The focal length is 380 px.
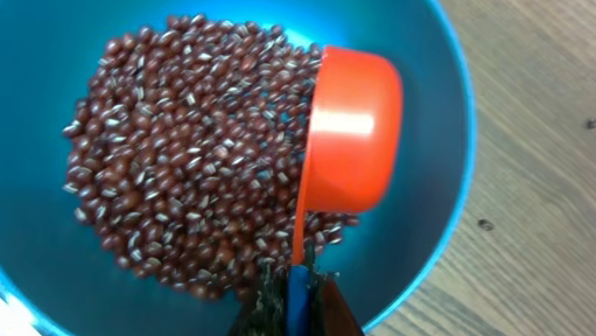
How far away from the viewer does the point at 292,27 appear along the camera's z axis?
0.625ft

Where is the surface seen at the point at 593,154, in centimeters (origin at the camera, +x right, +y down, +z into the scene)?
(20.1, -0.9, 25.0)

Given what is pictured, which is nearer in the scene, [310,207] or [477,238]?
[310,207]

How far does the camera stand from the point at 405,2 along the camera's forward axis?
0.469 ft

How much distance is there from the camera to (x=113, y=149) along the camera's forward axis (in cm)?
15.9

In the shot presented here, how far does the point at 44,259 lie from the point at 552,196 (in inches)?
10.83

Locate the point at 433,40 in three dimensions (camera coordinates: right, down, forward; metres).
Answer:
(0.051, -0.048, 0.139)

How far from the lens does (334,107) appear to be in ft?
0.391

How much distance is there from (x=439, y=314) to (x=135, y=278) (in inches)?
6.63

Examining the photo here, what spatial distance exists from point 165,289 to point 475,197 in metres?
0.187

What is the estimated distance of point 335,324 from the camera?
6.5cm

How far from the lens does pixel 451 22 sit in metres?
0.256

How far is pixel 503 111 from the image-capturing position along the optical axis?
9.79 inches

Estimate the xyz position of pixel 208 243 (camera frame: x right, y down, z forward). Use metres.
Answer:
(-0.038, 0.031, 0.161)

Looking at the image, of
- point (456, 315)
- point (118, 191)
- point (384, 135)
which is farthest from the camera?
point (456, 315)

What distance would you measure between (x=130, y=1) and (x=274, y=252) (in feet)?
0.412

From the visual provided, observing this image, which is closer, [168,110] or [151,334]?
[151,334]

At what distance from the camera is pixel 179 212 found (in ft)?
0.525

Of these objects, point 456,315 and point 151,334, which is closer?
point 151,334

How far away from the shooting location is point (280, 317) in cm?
6.9

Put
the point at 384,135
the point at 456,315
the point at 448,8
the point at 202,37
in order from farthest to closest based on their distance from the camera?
the point at 448,8 → the point at 456,315 → the point at 202,37 → the point at 384,135

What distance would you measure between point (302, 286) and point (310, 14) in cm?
14.2

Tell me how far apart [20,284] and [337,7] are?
0.157 m
